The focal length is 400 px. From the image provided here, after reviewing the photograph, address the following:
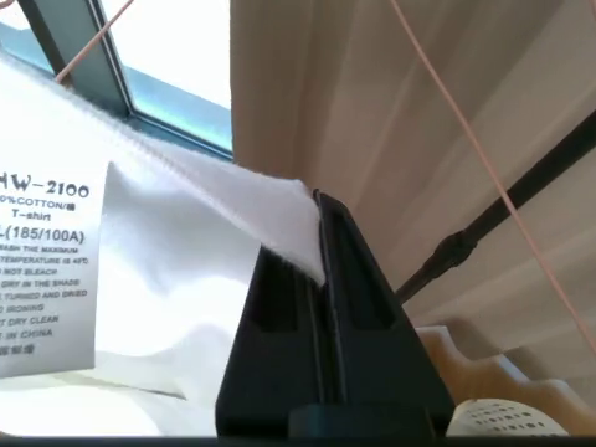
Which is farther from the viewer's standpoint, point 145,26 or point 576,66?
point 145,26

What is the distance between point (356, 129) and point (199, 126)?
0.84 m

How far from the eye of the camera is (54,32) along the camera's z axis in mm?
1019

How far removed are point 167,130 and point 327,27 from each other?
3.414 feet

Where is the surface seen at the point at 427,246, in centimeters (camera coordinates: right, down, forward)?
(29.0, 5.2, 92.0)

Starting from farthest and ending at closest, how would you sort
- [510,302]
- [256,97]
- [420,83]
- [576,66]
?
[510,302], [256,97], [420,83], [576,66]

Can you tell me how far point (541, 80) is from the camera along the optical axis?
496 millimetres

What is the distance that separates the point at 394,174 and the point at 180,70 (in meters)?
0.78

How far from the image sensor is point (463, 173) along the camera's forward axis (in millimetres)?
662

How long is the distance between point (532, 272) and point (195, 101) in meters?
1.06

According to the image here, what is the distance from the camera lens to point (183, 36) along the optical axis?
1081 millimetres

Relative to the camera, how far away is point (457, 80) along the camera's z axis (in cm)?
56.1

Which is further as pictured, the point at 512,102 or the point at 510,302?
the point at 510,302

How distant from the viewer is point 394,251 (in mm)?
948

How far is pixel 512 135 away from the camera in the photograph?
1.900 ft

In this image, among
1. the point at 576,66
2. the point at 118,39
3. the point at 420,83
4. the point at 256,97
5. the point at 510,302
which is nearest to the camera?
the point at 576,66

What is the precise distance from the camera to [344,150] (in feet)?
2.55

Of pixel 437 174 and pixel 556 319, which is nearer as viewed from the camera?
pixel 437 174

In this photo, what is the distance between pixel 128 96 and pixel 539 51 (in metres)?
1.32

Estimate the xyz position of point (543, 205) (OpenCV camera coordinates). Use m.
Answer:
(0.397, -0.029, 0.668)

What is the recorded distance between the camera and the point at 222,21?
98.0 centimetres

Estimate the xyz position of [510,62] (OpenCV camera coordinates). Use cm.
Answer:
(25.8, -19.5, 49.8)

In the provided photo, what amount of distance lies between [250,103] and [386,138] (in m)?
0.27
